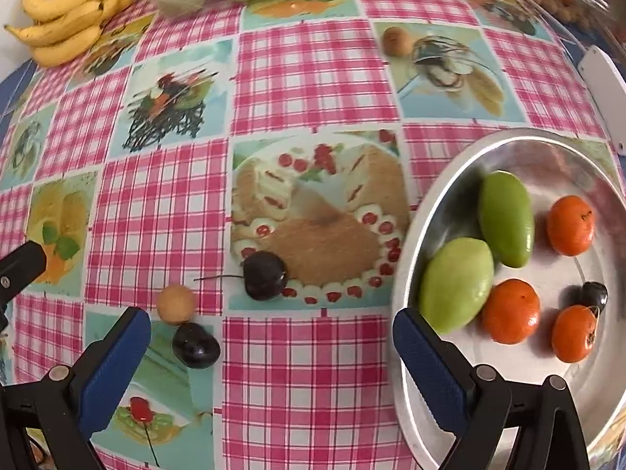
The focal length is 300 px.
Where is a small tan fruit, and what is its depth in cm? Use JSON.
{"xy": [175, 304], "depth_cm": 16.4}
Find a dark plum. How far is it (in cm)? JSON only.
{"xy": [196, 346], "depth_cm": 15.1}
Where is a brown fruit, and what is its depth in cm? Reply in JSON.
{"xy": [397, 41], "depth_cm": 18.2}
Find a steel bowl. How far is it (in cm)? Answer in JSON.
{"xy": [426, 441], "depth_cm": 10.3}
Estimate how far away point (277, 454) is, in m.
0.14
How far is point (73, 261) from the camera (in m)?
0.21
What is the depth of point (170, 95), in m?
0.24
